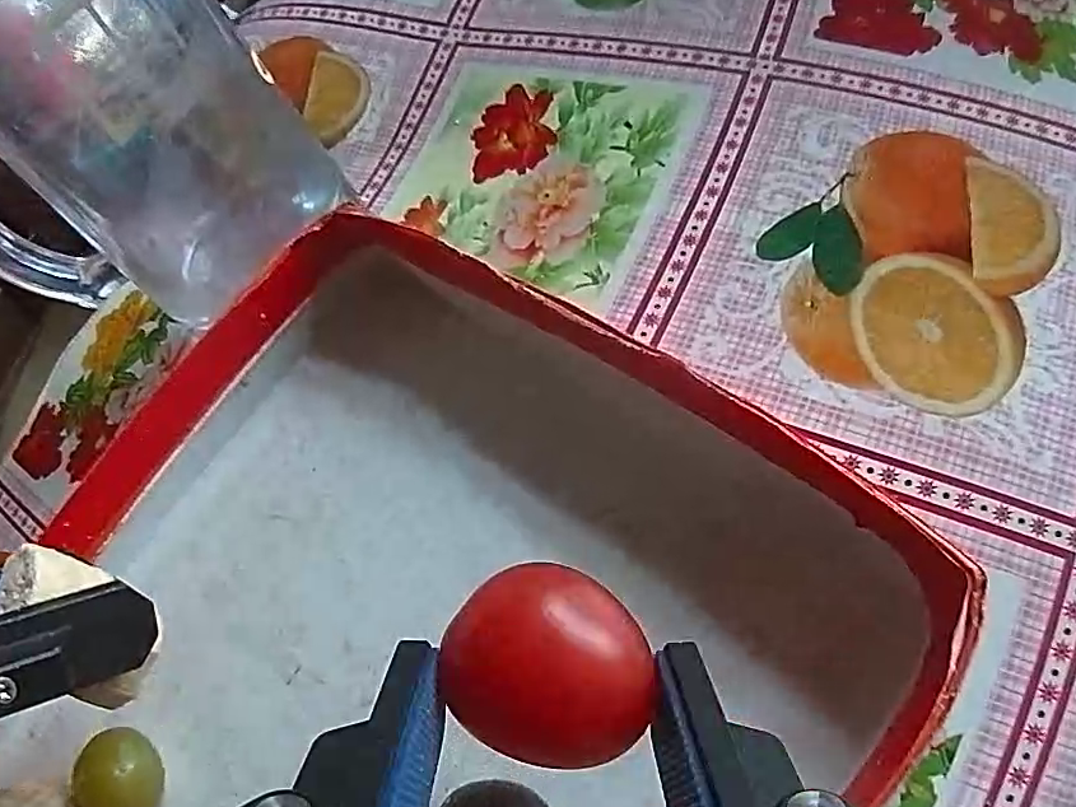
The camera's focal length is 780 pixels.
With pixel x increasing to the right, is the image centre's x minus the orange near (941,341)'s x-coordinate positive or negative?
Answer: negative
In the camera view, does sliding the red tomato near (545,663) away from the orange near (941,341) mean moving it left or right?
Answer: left
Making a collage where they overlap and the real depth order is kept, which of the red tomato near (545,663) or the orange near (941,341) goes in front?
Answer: the red tomato
